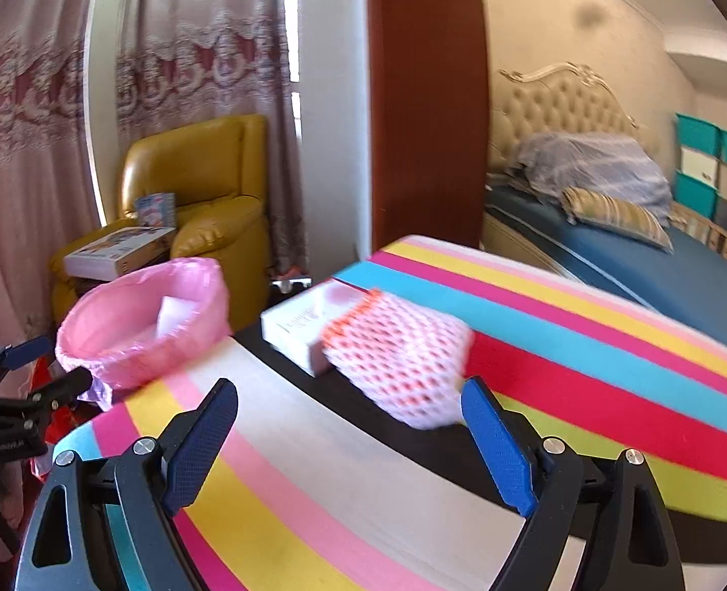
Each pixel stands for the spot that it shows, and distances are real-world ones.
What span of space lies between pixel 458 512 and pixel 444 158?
65.4cm

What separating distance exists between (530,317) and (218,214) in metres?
0.955

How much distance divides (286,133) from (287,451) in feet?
5.313

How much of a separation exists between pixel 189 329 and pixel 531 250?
1.506 metres

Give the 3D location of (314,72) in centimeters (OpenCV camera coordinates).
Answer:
(-21.6, -103.7, 117.5)

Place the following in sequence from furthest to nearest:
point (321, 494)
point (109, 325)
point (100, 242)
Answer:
point (100, 242), point (109, 325), point (321, 494)

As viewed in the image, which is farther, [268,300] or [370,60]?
[268,300]

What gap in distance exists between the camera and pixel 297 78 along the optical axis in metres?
1.195

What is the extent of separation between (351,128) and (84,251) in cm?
123.7

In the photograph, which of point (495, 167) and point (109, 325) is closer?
point (109, 325)

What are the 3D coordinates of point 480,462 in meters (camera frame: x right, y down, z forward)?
(0.078, 0.109, 0.174)

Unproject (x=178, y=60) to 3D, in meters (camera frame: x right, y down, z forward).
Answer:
(-1.030, -1.348, 1.157)

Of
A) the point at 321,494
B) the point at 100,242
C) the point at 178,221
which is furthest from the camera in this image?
the point at 178,221

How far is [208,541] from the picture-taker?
0.125 meters

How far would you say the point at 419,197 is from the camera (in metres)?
0.665

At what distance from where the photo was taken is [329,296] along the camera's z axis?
11.56 inches

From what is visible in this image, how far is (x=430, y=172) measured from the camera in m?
0.638

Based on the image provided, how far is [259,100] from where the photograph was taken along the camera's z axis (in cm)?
135.8

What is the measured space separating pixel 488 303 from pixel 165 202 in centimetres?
129.7

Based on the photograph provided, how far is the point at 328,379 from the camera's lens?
24.9 centimetres

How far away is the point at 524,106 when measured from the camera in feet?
4.953

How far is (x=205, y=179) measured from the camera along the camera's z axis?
4.078ft

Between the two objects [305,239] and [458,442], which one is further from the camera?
[305,239]
